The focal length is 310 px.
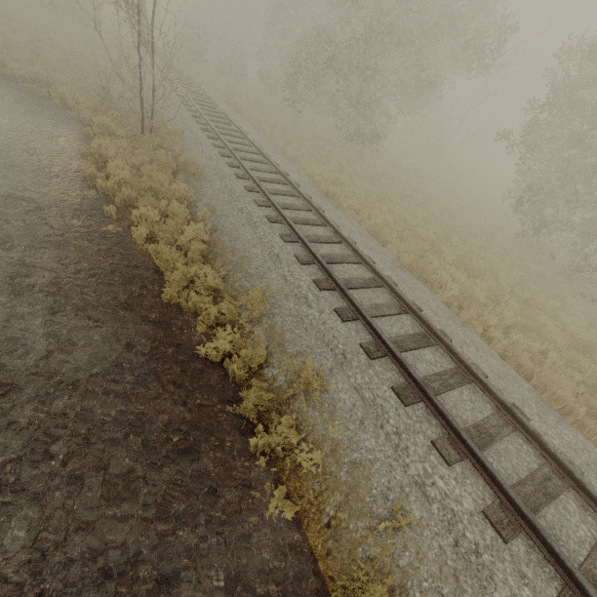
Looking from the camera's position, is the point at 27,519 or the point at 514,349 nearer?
the point at 27,519

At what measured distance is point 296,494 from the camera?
4255 mm

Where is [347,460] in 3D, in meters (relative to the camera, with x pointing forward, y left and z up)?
(4.35, -0.69, -2.28)

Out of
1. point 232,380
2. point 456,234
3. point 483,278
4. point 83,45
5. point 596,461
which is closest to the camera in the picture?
point 232,380

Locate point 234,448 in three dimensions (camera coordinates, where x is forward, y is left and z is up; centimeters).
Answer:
(452, 94, -219)

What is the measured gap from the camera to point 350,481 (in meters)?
4.17

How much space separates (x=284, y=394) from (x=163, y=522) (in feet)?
7.40

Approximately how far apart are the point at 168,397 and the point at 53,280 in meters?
3.40

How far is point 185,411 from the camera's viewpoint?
15.5 ft

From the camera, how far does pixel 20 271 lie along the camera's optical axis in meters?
5.78

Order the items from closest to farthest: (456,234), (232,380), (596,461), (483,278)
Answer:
(232,380) → (596,461) → (483,278) → (456,234)

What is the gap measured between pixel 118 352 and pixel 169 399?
1.24 meters

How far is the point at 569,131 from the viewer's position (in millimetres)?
14384

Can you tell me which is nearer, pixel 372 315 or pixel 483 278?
pixel 372 315

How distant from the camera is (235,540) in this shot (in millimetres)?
3718

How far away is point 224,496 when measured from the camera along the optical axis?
13.2 feet

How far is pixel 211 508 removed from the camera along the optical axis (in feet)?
12.8

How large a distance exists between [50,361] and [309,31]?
29.4 meters

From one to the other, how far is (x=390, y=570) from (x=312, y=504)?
1.10 m

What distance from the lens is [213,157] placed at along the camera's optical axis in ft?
38.4

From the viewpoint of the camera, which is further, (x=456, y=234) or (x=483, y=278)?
(x=456, y=234)

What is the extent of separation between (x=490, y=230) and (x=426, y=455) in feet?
52.7
